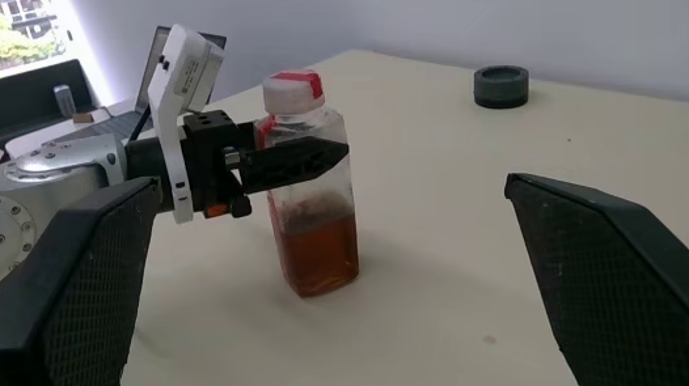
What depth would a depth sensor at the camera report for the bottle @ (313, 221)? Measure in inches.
14.2
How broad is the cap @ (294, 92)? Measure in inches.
1.6
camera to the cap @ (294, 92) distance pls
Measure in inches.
13.2
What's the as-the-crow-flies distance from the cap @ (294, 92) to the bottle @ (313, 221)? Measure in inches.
3.6
